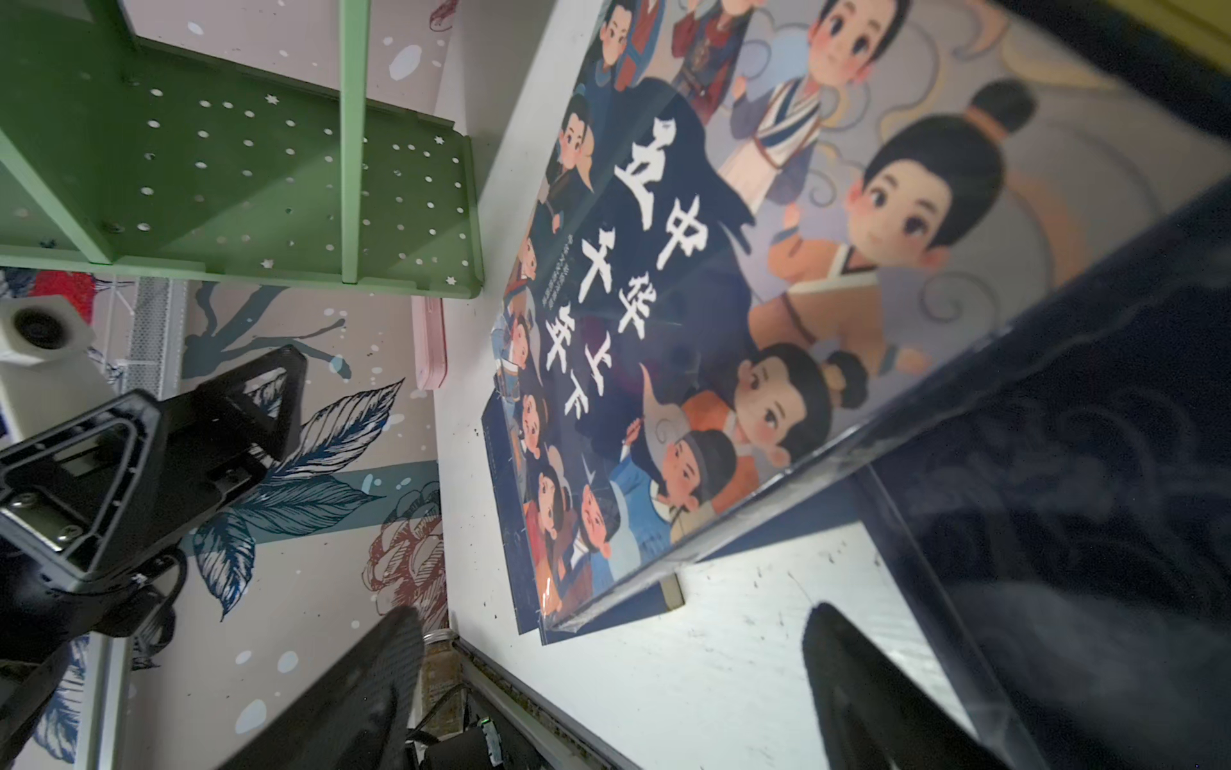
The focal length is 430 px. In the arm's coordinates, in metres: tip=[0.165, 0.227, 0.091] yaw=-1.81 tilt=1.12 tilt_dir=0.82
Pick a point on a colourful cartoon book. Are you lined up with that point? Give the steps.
Colourful cartoon book: at (831, 180)
Spot straight below the gripper: (836, 550)
Error right in the image ≈ 0.028 m
Error up in the image ≈ 0.087 m
Image right, in the arm's axes = (cos(yaw), sin(yaw)) = (cos(-1.81), sin(-1.81)) = (-0.237, -0.972)
Image up, in the arm's axes = (-sin(yaw), cos(yaw)) = (0.972, -0.237)
Move = error right · image right + error up · image up = 0.028 · (-0.237, -0.972) + 0.087 · (0.972, -0.237) = (0.078, -0.048) m
Target = tip + move = (0.165, 0.227) + (0.078, -0.048) = (0.243, 0.179) m
Distance to move = √(0.078² + (-0.048)²) = 0.092 m
Lined up (within 0.02 m)? 0.092 ≥ 0.02, so no
